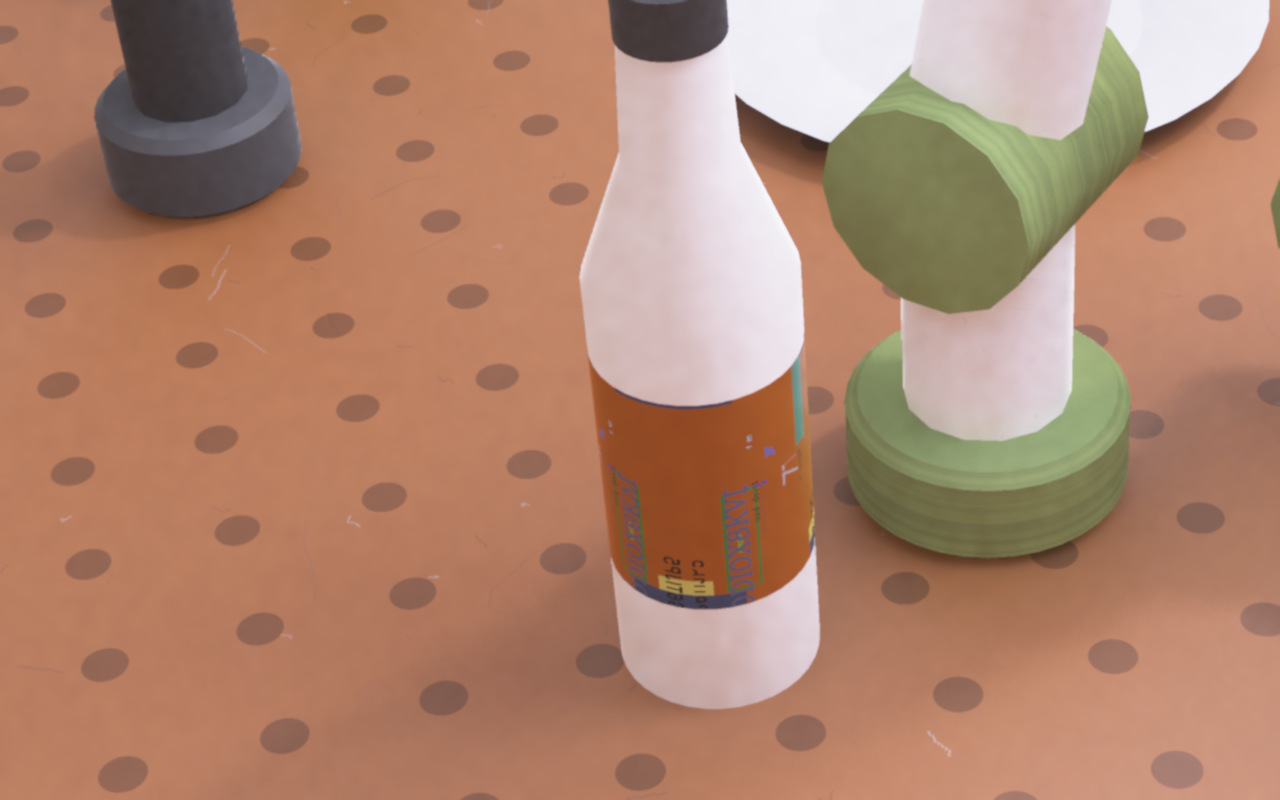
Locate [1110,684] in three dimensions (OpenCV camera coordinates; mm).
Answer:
(137, 83, 844)

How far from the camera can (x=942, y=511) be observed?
2.876ft

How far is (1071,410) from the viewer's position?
88.7cm

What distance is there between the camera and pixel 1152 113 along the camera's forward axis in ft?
3.43

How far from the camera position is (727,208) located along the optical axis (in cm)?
75.3

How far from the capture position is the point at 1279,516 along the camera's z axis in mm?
894

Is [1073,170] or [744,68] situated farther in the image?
[744,68]

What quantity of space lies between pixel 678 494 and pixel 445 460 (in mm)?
167

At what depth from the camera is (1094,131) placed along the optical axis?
824 mm

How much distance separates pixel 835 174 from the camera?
0.83 meters

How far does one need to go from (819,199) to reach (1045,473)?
0.21 meters

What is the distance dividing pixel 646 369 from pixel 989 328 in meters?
0.13

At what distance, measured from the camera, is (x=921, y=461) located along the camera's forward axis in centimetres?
87.4

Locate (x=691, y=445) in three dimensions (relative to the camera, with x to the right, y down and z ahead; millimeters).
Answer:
(14, 12, 785)

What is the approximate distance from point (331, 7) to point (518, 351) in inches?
9.78

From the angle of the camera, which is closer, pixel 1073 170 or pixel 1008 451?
pixel 1073 170

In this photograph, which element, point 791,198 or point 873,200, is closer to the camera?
point 873,200
